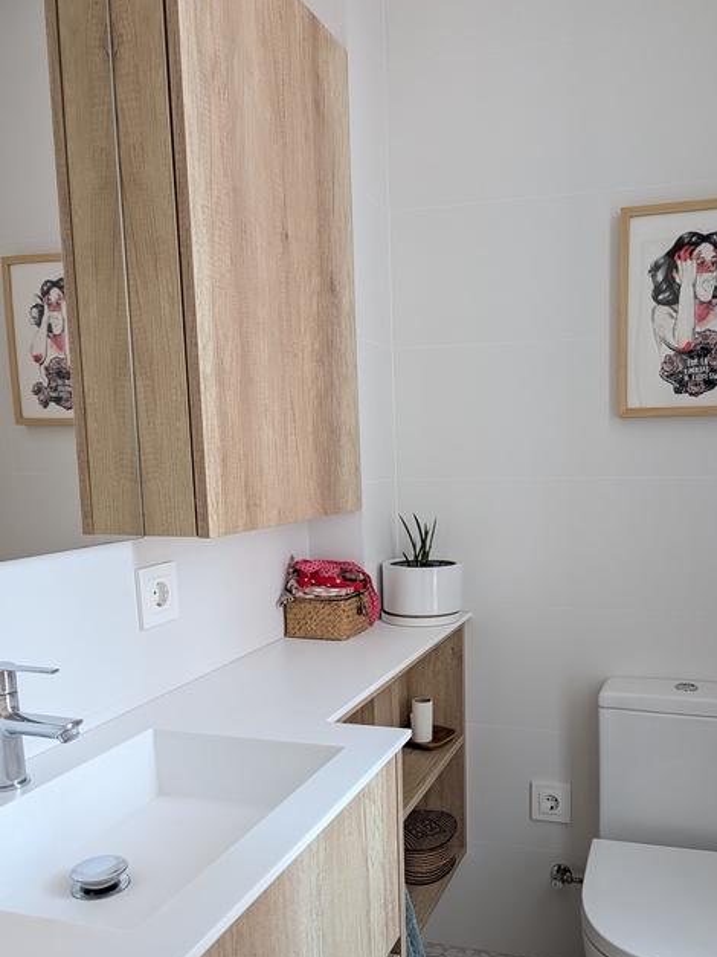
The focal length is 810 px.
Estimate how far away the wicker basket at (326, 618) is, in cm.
176.6
